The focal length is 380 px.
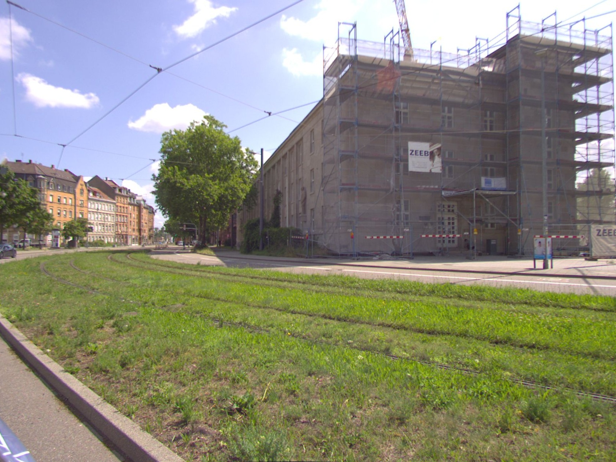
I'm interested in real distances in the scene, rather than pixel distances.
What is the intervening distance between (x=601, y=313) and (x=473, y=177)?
22725 mm

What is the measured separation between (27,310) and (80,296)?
2.37m

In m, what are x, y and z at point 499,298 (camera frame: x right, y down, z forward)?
(4.51, 1.56, 9.22)

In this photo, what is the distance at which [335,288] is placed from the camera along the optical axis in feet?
38.9

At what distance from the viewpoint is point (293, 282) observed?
13.2 metres

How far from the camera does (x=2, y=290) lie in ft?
35.1

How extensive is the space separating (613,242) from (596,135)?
9.49 meters

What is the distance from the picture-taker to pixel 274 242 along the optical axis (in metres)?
33.1

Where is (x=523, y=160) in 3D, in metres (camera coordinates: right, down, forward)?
(14.23, -4.55, 25.92)

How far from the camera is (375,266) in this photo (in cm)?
1945

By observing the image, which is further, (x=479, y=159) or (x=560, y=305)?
(x=479, y=159)

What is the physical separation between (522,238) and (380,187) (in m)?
11.5

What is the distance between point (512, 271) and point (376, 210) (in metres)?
11.5

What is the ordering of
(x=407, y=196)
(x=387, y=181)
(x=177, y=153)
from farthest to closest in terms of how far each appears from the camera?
(x=177, y=153)
(x=407, y=196)
(x=387, y=181)

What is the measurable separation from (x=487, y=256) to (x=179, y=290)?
21.9 m

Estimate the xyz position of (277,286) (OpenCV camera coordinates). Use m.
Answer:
(-0.97, 1.67, 11.94)

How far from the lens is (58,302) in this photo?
8.48 metres

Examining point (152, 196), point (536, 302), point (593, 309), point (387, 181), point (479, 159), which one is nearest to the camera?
point (593, 309)

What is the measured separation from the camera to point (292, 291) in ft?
33.0

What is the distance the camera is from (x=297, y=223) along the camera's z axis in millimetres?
40196

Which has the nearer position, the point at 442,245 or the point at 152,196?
the point at 442,245

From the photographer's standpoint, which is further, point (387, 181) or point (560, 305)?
point (387, 181)

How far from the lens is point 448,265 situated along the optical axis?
19974 millimetres
